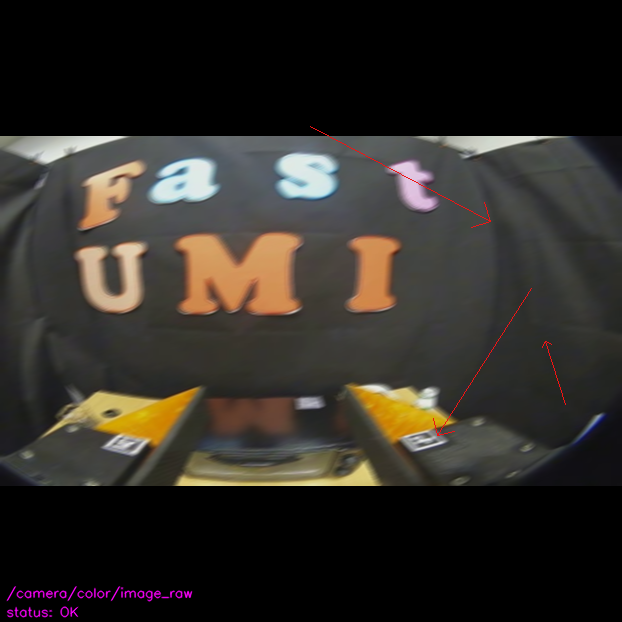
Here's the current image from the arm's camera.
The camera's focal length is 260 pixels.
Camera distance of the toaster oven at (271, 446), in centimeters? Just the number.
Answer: 43.1
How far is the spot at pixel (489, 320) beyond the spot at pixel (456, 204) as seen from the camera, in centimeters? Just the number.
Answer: 13.7
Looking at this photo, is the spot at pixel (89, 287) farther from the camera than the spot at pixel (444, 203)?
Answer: No
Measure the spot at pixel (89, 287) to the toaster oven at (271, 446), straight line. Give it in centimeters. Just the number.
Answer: 93.7
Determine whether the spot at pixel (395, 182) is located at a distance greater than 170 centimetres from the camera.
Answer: No
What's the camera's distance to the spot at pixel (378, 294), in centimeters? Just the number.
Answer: 90.5
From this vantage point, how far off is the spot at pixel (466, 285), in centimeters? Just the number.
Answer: 95.3
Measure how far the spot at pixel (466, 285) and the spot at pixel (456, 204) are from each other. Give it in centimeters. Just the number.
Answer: 39.1
